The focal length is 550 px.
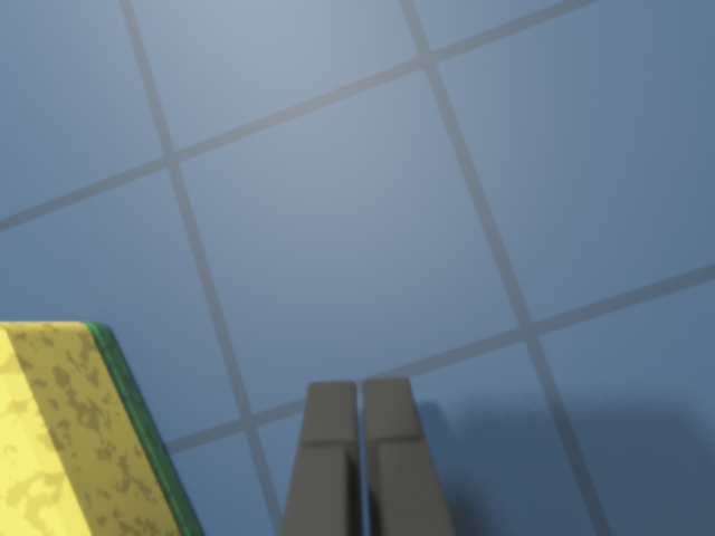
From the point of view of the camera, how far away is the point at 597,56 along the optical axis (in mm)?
111

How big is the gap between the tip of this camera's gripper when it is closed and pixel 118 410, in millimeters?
50

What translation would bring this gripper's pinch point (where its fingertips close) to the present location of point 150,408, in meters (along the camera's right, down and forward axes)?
(-0.045, 0.000, 0.026)

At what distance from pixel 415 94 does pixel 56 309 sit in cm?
9.1

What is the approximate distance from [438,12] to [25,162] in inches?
3.89

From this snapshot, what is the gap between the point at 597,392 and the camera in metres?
0.105

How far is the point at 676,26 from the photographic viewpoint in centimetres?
10.9

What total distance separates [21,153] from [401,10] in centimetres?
9.2

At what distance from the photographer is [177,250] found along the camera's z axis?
0.120 m

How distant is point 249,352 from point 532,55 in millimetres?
84

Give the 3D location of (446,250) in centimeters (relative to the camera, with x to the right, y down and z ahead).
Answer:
(1.8, -0.3, 11.1)

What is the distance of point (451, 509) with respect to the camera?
0.350ft

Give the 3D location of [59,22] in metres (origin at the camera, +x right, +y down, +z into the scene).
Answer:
(-0.070, -0.057, 0.130)

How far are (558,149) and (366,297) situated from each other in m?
0.048

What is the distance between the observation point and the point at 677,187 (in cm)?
10.6

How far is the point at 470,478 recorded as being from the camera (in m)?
0.107

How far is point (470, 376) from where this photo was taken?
0.108 meters

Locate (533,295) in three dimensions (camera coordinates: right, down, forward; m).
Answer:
(0.034, 0.005, 0.108)

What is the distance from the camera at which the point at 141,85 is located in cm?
12.5
